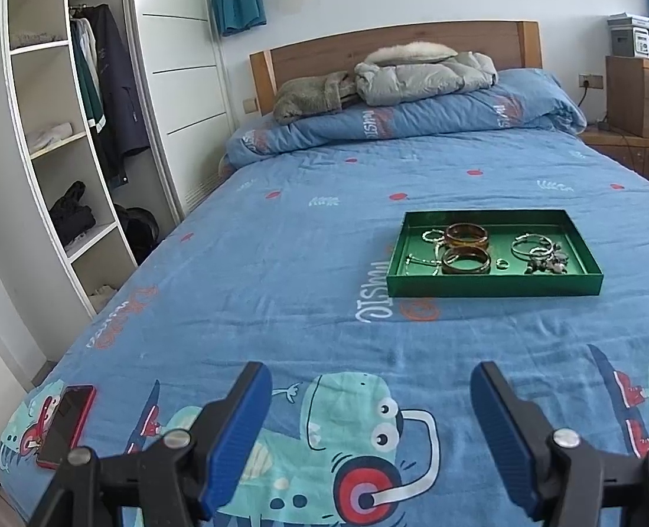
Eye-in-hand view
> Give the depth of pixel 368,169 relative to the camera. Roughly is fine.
1.06 m
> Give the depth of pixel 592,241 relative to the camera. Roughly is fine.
0.50 m
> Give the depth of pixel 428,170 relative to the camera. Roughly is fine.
0.97 m
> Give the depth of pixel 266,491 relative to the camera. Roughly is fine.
0.29 m
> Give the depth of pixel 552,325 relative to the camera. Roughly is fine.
0.37 m
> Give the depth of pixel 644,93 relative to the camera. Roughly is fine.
1.11 m
